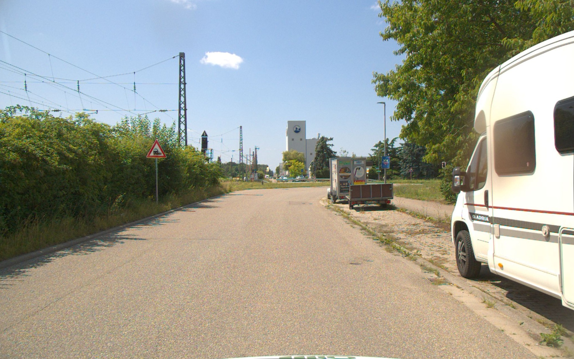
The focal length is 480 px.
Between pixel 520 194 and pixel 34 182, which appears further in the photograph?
pixel 34 182

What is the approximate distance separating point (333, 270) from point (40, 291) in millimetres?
4239

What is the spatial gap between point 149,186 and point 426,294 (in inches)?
676

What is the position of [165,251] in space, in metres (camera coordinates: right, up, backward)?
(-2.49, -1.41, -9.54)

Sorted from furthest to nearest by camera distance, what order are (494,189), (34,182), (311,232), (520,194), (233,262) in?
(311,232)
(34,182)
(233,262)
(494,189)
(520,194)

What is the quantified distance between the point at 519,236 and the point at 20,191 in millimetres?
9552

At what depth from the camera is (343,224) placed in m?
15.4

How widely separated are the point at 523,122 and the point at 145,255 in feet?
22.1

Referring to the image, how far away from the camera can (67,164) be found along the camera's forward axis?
12.4m

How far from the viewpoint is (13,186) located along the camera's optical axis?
963 cm

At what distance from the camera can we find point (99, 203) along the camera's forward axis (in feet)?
43.3

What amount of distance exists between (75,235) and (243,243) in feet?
12.5

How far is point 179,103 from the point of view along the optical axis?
3850cm

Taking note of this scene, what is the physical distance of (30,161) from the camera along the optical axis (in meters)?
10.5

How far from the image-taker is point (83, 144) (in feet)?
45.0

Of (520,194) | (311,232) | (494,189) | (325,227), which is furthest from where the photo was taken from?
(325,227)

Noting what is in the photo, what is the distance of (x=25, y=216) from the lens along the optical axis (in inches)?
409

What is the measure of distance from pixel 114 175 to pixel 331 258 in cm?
987

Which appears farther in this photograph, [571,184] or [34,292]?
[34,292]

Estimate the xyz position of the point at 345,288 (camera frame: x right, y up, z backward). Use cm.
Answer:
(73, -146, -660)

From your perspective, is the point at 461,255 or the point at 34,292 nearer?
the point at 34,292

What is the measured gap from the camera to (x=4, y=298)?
5.93m

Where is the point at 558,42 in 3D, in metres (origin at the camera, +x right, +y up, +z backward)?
(2.54, 1.21, -4.58)
